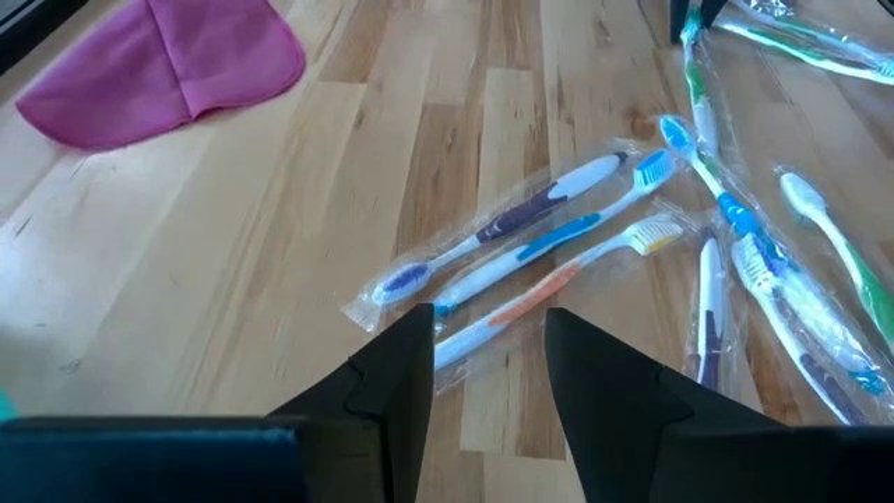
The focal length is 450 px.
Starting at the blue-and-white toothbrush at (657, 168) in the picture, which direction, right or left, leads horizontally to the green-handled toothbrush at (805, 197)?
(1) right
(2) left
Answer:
(1) right
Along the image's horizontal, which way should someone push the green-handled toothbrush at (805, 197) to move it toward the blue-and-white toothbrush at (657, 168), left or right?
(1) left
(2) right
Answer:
(1) left
